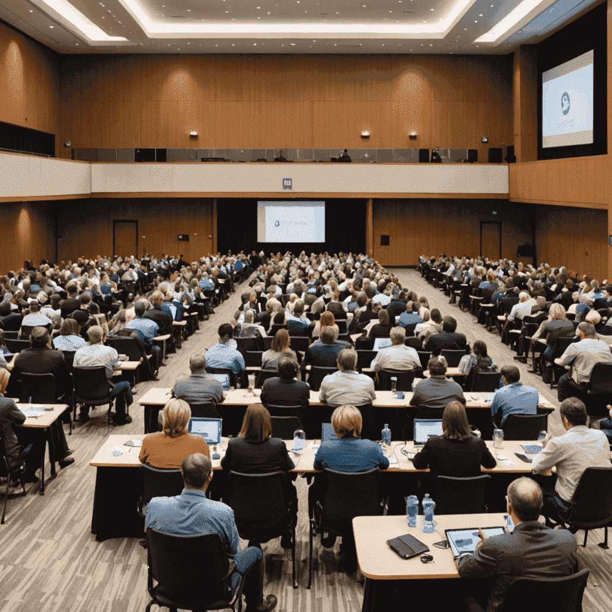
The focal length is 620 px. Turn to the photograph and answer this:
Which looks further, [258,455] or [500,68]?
[500,68]

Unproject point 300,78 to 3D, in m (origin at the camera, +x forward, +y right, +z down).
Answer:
(24.11, -0.20, -9.06)

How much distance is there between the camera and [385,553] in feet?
12.3

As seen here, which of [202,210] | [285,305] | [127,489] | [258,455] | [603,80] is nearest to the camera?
[258,455]

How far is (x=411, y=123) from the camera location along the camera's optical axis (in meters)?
24.5

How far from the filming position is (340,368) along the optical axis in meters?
6.33

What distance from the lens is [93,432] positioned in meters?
7.94

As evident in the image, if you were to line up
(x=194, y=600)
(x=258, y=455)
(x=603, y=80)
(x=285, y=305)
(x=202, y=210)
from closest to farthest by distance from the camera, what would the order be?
(x=194, y=600) → (x=258, y=455) → (x=285, y=305) → (x=603, y=80) → (x=202, y=210)

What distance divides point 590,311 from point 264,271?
8.73m

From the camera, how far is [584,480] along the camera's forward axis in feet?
15.2

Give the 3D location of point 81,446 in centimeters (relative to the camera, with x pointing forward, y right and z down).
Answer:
(751, -268, 166)

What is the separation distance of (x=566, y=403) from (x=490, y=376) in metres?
2.32

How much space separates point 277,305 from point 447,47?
15849 mm

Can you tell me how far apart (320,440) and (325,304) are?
578cm

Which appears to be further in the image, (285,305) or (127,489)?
(285,305)

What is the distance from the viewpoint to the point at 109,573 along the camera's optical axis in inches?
197

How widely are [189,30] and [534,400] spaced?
64.7 feet

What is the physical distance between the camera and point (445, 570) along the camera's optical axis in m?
3.59

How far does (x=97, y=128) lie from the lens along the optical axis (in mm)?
24097

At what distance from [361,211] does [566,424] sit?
21.5 metres

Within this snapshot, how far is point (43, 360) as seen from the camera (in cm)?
713

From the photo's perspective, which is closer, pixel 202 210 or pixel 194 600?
pixel 194 600

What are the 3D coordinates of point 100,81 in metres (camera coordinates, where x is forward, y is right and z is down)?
(23.82, -8.18, -8.95)
